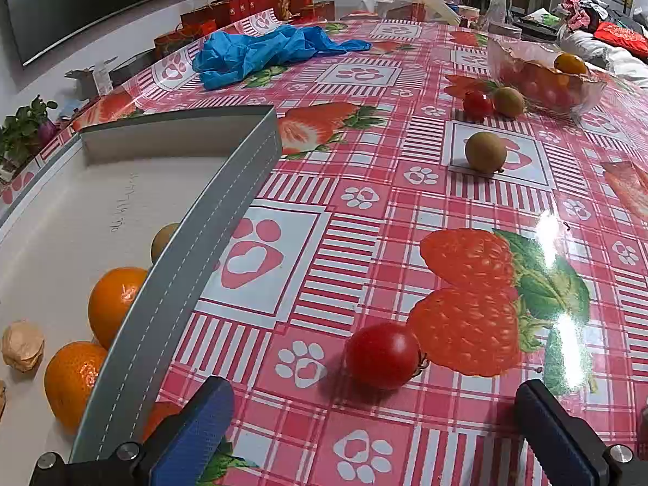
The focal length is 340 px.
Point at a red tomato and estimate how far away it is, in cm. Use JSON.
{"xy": [383, 355], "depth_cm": 10.1}
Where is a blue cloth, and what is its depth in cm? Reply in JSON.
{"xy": [228, 58], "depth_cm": 30.5}
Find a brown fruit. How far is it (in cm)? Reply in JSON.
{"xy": [485, 151], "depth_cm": 17.2}
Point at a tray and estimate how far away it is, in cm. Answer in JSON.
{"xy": [89, 215], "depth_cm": 16.7}
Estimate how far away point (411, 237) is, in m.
0.156
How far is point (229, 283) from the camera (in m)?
0.140
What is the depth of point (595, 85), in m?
0.215
